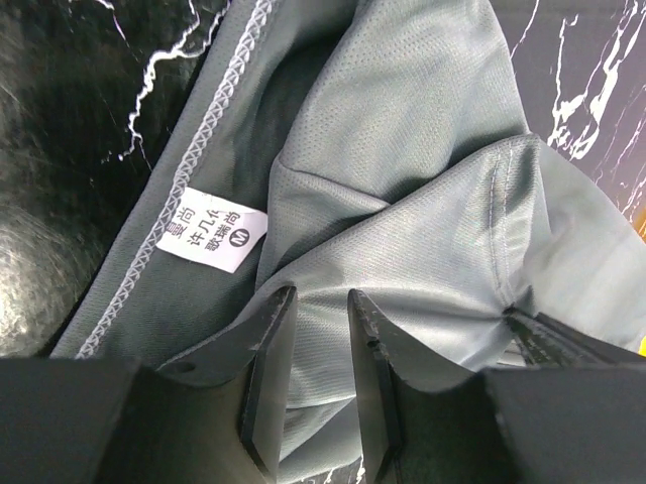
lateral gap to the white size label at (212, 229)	0.033 metres to the left
